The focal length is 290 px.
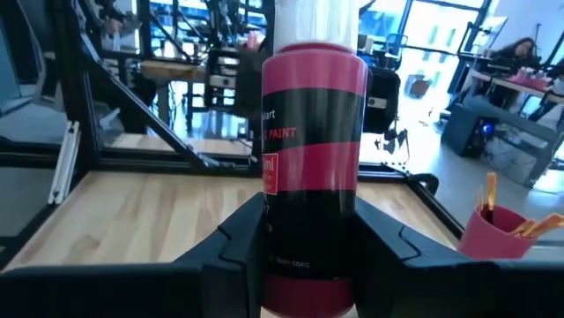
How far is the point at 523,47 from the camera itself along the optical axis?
3.291 m

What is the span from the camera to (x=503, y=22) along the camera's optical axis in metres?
3.553

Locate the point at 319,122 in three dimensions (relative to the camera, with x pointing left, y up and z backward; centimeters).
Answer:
(-1.1, 0.9, -8.0)

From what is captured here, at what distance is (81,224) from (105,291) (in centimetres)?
52.4

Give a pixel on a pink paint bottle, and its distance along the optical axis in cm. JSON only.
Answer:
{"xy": [313, 150], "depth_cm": 8.0}

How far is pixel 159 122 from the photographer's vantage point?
1.847 feet

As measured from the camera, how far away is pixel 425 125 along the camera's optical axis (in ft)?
13.013

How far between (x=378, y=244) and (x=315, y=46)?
0.184 ft

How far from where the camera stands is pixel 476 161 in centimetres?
313.4

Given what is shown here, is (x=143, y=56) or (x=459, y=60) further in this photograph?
(x=459, y=60)

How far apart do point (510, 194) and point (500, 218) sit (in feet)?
9.024

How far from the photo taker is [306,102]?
80 mm

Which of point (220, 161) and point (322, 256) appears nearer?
point (322, 256)

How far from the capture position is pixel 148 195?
0.545m

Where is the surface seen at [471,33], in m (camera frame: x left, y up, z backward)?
(-2.599, 1.664, -3.853)

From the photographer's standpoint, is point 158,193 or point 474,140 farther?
point 474,140

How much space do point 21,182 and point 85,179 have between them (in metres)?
0.103

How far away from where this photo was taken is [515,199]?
2482 mm
